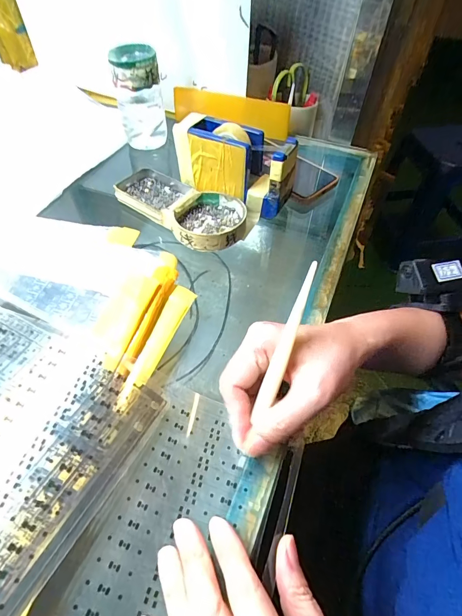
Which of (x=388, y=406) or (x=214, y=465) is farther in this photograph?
(x=388, y=406)

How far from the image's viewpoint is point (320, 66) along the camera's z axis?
0.559 m

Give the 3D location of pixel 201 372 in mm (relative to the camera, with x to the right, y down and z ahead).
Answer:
(-40, 88, 472)

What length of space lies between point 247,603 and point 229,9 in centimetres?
61.5

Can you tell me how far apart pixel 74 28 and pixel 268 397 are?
72.0 centimetres

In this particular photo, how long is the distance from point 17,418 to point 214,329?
1.036 feet

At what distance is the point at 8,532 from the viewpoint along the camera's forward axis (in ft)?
0.628

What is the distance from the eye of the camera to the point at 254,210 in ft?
1.343

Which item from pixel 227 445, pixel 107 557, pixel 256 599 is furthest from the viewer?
pixel 227 445

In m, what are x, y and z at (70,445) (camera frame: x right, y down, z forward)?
(-0.103, 0.088, 0.222)

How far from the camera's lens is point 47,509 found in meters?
0.201

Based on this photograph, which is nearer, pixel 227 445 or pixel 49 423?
pixel 49 423

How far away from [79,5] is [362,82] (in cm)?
51.5

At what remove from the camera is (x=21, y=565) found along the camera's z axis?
185mm

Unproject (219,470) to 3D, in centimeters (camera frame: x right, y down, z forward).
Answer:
(-0.8, 11.3, 24.1)

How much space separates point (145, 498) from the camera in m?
0.223

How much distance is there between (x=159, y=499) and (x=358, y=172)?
0.476 meters

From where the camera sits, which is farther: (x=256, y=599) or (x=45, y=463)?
(x=45, y=463)

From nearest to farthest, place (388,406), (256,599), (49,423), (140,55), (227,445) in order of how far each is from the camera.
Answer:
(256,599) → (49,423) → (227,445) → (140,55) → (388,406)

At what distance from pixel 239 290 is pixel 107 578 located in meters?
0.429

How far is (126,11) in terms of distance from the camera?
54.5cm

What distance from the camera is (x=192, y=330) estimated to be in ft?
1.711

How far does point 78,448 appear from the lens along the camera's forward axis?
222 mm
